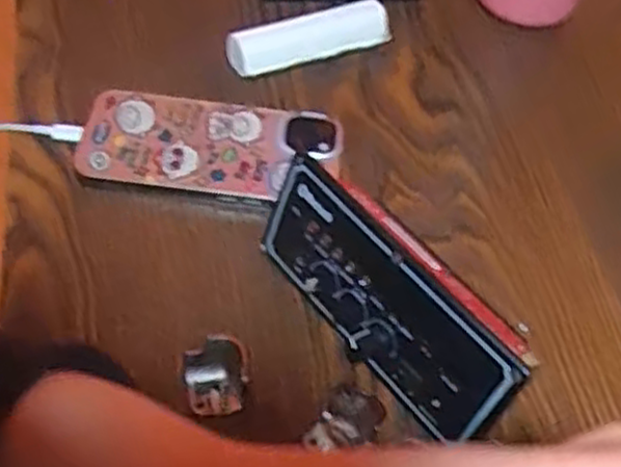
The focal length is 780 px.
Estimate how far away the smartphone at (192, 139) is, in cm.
45.2
